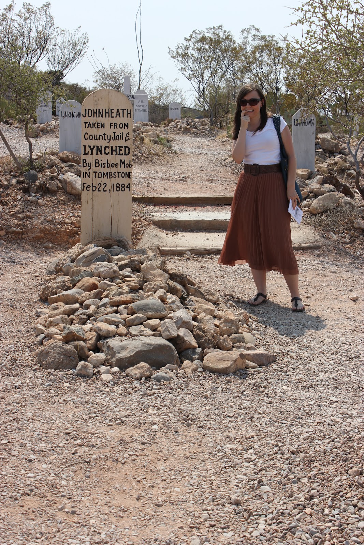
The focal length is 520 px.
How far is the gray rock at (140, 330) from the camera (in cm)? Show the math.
Edge pixels: (129, 332), (153, 332)
Actual span: about 16.3 cm
Span in pixels = 153 - 129 = 24 px
Depth = focal length * actual span / span in pixels = 520 * 16.3 / 24 = 353.2 cm
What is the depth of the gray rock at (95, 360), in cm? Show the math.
Edge pixels: (87, 360), (105, 360)
Actual span: about 11.6 cm
Span in pixels = 105 - 87 = 18 px
Depth = focal length * actual span / span in pixels = 520 * 11.6 / 18 = 335.1 cm
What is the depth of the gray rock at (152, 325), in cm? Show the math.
Edge pixels: (142, 324), (160, 324)
Actual span: about 12.1 cm
Span in pixels = 160 - 142 = 18 px
Depth = focal length * actual span / span in pixels = 520 * 12.1 / 18 = 349.6 cm
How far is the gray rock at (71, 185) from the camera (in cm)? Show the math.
Edge pixels: (71, 172), (71, 194)
Actual span: about 32.0 cm
Span in pixels = 194 - 172 = 22 px
Depth = focal length * actual span / span in pixels = 520 * 32.0 / 22 = 756.4 cm
